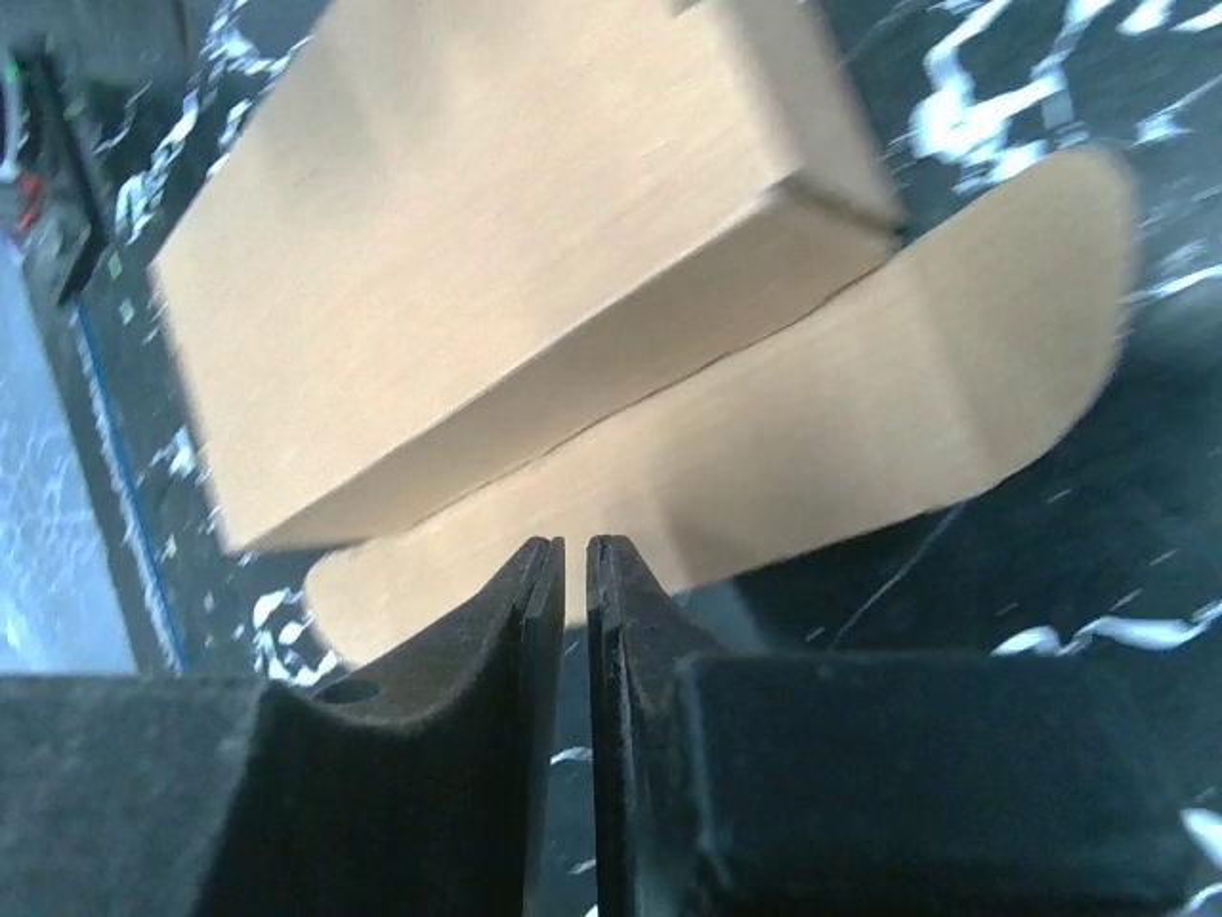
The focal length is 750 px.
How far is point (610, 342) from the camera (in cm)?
13.6
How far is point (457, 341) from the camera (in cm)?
14.3
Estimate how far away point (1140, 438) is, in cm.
12.4
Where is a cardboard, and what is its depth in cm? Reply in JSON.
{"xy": [948, 367], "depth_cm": 14.0}
